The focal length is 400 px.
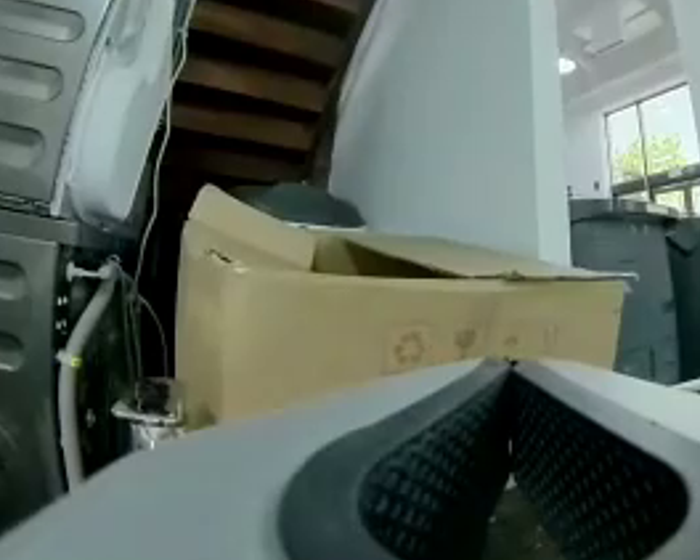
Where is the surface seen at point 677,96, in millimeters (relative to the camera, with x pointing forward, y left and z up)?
(4048, -4659, 2526)

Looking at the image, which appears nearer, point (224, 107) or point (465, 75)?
point (465, 75)

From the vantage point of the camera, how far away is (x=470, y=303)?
40.3 cm

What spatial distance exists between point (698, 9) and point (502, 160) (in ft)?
3.72

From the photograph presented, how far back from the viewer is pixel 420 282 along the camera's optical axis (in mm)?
394

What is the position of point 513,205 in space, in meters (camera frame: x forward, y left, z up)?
(0.799, -0.342, 0.151)

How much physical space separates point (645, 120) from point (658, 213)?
5562mm

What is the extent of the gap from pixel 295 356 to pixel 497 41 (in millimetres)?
906

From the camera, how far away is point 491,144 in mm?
870

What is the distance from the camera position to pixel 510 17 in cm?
78.7

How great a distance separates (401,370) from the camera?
39.5 cm

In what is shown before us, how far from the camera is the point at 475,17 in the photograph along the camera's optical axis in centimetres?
94.1

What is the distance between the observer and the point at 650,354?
3.080 ft

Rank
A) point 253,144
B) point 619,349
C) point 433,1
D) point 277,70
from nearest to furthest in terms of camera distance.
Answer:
point 619,349
point 433,1
point 277,70
point 253,144

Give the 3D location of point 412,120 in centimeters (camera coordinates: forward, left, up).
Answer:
(133.3, -19.8, 55.4)

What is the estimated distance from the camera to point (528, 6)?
72.1 cm

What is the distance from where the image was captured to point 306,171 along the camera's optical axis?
2.32 metres

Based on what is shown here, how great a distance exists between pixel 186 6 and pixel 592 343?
1.18m

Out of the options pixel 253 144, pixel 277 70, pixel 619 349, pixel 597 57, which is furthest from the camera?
pixel 597 57

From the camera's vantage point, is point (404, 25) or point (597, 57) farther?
point (597, 57)

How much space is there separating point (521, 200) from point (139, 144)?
0.77 m

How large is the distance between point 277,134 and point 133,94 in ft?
4.93

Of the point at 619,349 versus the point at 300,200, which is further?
the point at 300,200
